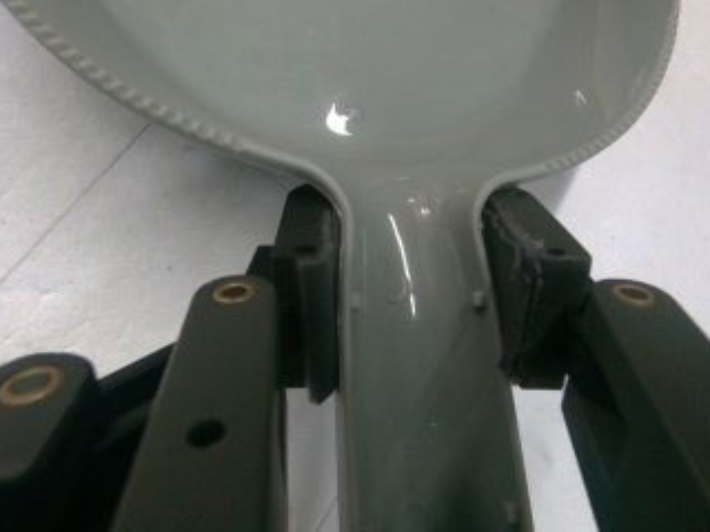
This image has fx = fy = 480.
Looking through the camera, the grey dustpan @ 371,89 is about 128 millimeters away.
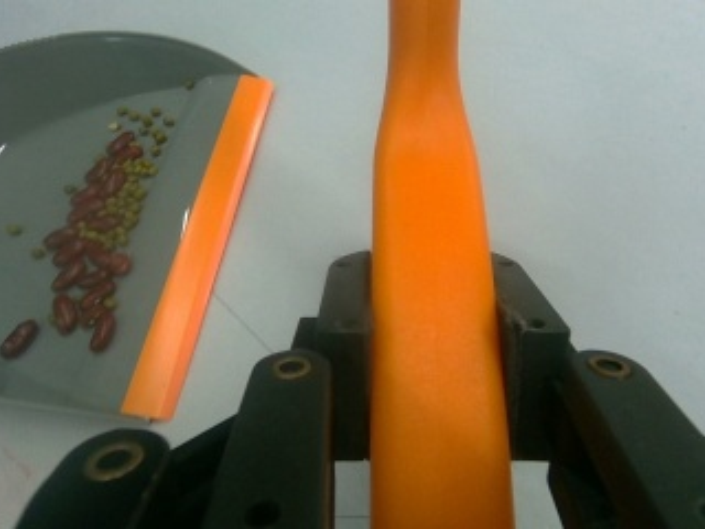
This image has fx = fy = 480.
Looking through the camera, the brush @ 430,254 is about 89 millimeters away.
